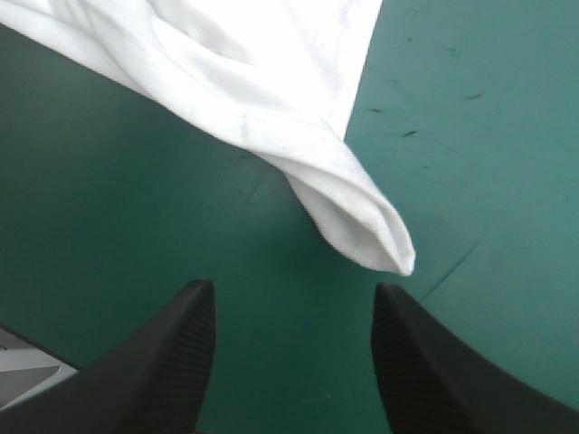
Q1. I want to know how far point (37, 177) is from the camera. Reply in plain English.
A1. Point (37, 177) lies at roughly 22.7 cm from the camera.

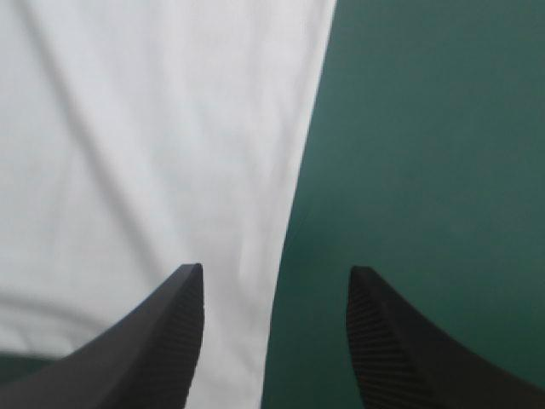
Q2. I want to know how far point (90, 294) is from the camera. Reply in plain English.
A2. Point (90, 294) lies at roughly 22.8 cm from the camera.

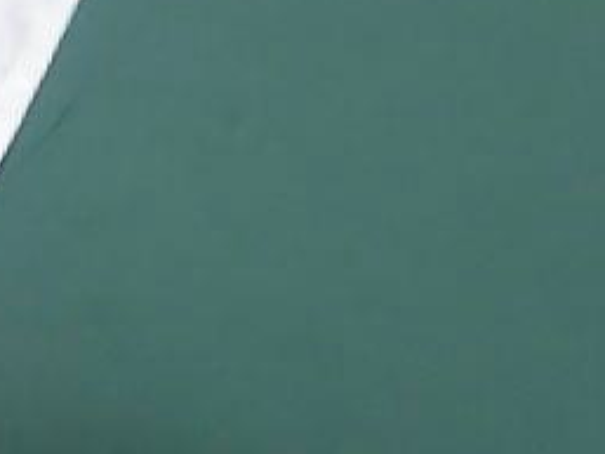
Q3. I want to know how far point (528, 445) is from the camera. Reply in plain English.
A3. Point (528, 445) lies at roughly 24.5 cm from the camera.

